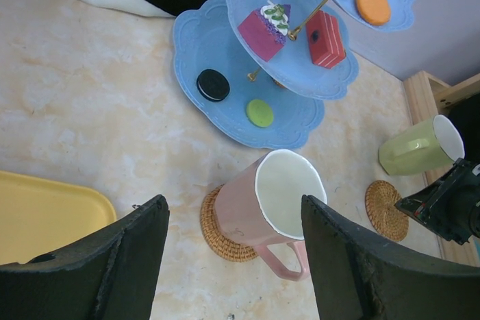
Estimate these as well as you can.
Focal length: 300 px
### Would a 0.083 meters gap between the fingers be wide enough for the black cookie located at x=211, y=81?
Yes.

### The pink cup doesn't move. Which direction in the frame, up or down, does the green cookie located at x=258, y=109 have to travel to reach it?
Down.

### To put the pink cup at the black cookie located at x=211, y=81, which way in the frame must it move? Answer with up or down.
Up.

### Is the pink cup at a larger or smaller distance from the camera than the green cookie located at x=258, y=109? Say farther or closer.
Closer.

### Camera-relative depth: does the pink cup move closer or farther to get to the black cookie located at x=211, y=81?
Farther.

